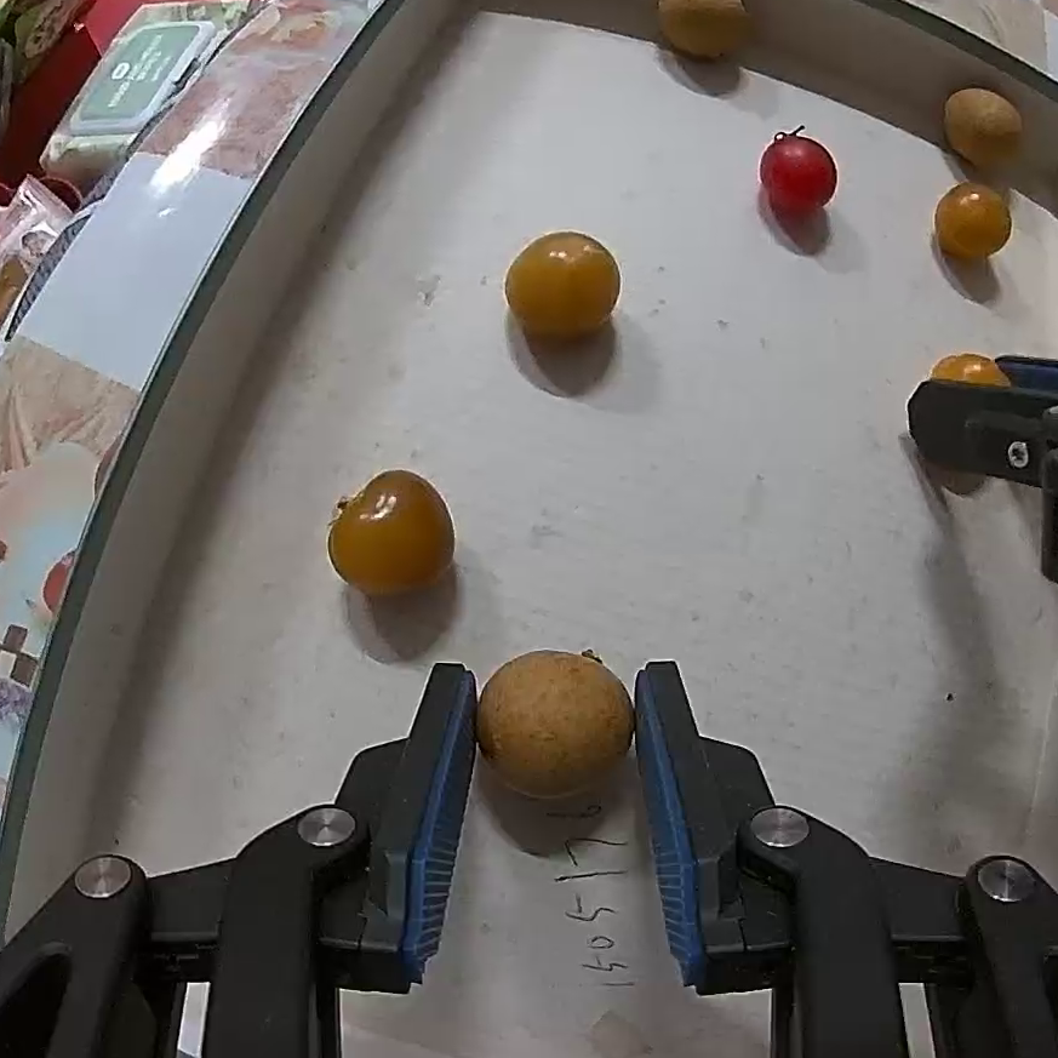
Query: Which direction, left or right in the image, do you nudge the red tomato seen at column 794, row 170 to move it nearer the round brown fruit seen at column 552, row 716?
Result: Left.
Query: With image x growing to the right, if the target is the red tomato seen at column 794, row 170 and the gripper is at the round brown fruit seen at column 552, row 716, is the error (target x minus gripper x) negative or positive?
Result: Positive.
